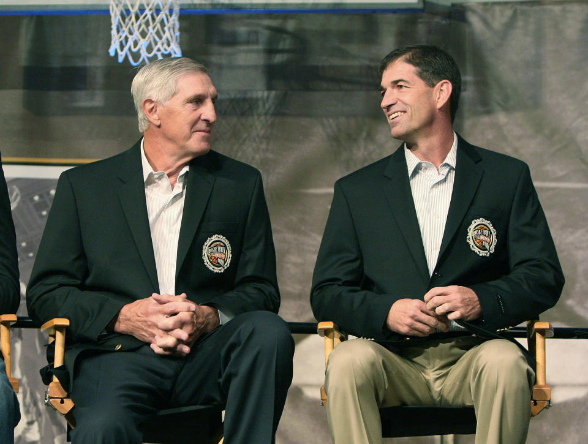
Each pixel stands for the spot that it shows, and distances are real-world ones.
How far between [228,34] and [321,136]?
27.6 inches

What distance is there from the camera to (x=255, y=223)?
6.42 metres

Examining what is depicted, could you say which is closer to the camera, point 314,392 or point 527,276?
point 527,276

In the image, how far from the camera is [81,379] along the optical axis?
5.54 meters

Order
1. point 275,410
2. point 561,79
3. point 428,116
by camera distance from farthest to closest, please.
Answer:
point 561,79 > point 428,116 > point 275,410

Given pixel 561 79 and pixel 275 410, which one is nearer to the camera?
pixel 275 410

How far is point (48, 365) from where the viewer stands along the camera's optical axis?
18.6 ft

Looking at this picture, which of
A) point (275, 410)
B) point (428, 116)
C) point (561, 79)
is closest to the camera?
point (275, 410)

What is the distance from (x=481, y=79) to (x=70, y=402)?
3.53 metres

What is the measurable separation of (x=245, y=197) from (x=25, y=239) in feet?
7.81

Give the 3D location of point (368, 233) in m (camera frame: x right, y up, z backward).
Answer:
(0.27, -0.04, -6.32)

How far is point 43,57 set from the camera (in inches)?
344

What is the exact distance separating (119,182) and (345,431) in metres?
1.51

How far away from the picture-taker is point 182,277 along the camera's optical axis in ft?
20.0

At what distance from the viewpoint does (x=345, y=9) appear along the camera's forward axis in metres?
8.58

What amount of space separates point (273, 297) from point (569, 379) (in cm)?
236

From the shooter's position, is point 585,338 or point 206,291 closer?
point 206,291

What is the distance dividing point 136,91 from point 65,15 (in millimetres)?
2217

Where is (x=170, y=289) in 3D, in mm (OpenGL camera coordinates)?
(-434, -237, -6148)

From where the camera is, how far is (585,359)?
8086mm

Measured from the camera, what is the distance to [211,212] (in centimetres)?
628

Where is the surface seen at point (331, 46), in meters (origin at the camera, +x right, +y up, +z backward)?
(0.18, 0.86, -8.55)

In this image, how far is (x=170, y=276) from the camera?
20.2 ft
